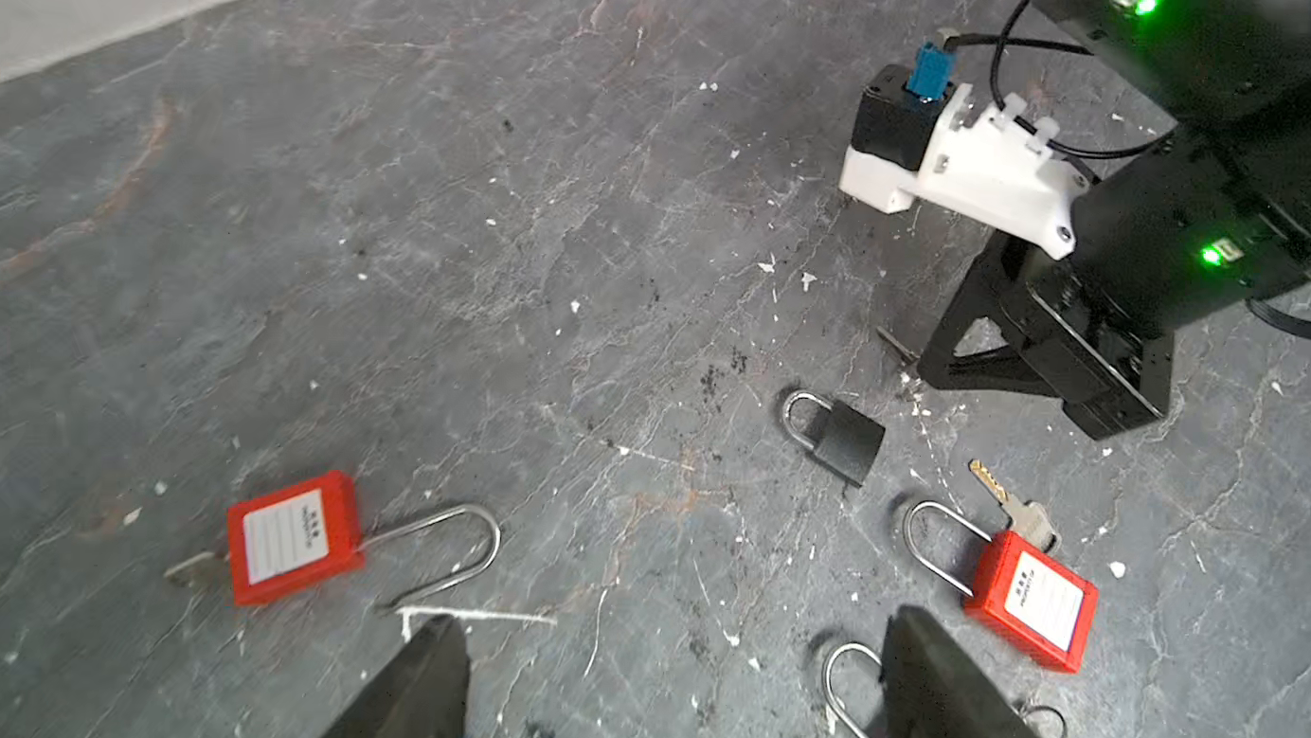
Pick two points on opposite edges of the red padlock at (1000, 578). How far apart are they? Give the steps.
Real size ≈ 4.2 cm
Edges: (974, 618), (1026, 541)
Size in pixels = sqrt((1026 - 974)^2 + (618 - 541)^2) = 93 px
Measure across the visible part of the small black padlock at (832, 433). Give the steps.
Real size ≈ 5.2 cm
Edges: (782, 403), (874, 459)
Size in pixels = sqrt((874 - 782)^2 + (459 - 403)^2) = 108 px
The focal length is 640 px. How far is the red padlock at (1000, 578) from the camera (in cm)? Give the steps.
Depth = focal length * real size / size in pixels = 640 * 4.2 / 93 = 28.9 cm
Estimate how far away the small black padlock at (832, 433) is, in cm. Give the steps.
Depth = focal length * real size / size in pixels = 640 * 5.2 / 108 = 30.8 cm
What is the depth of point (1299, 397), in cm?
36.6
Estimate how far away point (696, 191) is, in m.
0.39
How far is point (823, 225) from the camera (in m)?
0.39
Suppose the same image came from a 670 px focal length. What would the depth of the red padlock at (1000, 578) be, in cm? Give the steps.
Depth = focal length * real size / size in pixels = 670 * 4.2 / 93 = 30.3 cm
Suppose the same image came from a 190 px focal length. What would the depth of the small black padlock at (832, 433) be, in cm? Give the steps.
Depth = focal length * real size / size in pixels = 190 * 5.2 / 108 = 9.1 cm
